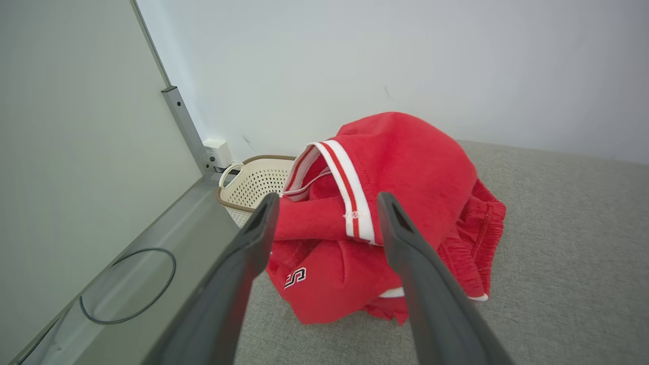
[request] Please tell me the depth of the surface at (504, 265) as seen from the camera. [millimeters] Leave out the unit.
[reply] 184
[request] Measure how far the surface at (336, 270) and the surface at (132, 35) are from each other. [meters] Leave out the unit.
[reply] 0.674
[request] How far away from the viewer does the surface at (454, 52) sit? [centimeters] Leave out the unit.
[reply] 42.9
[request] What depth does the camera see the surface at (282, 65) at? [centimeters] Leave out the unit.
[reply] 56.2
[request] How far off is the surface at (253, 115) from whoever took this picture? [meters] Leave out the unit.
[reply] 0.672
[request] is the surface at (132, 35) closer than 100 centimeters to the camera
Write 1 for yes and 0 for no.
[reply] 1
